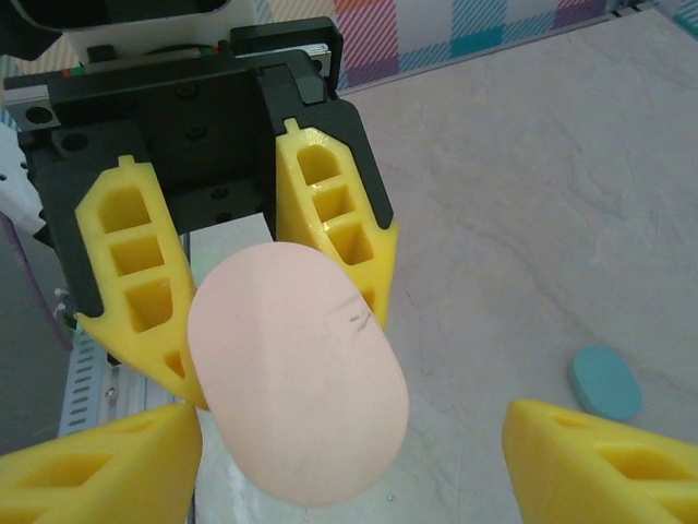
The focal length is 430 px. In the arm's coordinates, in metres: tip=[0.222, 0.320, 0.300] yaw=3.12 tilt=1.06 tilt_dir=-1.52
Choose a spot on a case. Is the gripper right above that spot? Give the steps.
Case: pixel (297, 376)
Where the gripper would land: (350, 425)
Gap right in the image ≈ -0.009 m
Gap up in the image ≈ 0.008 m
Image right, in the arm's axes = (cos(yaw), sin(yaw)) = (cos(3.12), sin(3.12)) = (-1.000, 0.022)
Image up, in the arm's axes = (-sin(yaw), cos(yaw)) = (-0.022, -1.000)
Move = gap right × image right + gap up × image up = -0.009 × (-1.000, 0.022) + 0.008 × (-0.022, -1.000) = (0.009, -0.008) m
Goal = tip + move = (0.222, 0.320) + (0.009, -0.008) = (0.231, 0.312) m
Length of the move = √(0.009² + (-0.008)²) = 0.012 m
Lined up (within 0.02 m)? 0.012 < 0.02, so yes
